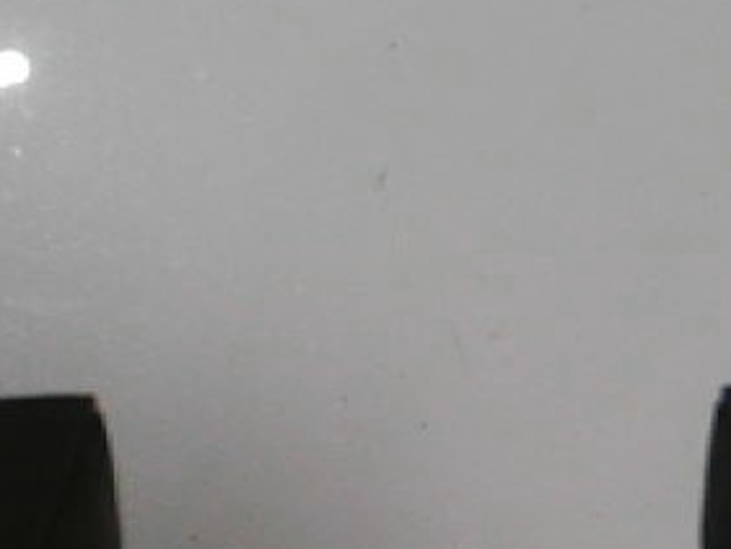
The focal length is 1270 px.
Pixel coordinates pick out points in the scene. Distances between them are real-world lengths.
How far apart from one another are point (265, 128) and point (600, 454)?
148 mm

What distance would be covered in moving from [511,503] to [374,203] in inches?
4.05

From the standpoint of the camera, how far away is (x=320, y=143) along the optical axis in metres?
0.419

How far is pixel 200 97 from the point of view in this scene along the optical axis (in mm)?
421

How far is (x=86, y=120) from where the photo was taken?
1.356ft

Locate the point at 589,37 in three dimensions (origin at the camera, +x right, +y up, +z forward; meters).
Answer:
(0.080, 0.084, 0.448)

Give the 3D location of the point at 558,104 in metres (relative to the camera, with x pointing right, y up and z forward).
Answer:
(0.067, 0.058, 0.435)

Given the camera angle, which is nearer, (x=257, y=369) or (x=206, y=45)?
(x=257, y=369)

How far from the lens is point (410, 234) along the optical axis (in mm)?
410

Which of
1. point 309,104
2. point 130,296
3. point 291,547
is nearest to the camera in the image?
point 291,547

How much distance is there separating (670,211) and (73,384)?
198 mm

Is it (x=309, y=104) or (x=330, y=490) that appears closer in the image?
(x=330, y=490)

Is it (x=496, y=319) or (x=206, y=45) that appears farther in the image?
(x=206, y=45)

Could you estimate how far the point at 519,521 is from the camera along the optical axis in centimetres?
37.7

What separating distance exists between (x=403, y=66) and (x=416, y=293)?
0.084m

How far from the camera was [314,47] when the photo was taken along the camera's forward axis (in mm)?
434

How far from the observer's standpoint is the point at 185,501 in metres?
0.369

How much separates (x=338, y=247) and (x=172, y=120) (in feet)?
0.229

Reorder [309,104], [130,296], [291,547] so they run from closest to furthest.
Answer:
1. [291,547]
2. [130,296]
3. [309,104]

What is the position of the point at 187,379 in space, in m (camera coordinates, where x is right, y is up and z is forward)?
(-0.052, -0.031, 0.383)

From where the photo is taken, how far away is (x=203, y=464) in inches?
14.71

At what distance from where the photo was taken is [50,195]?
0.402 metres
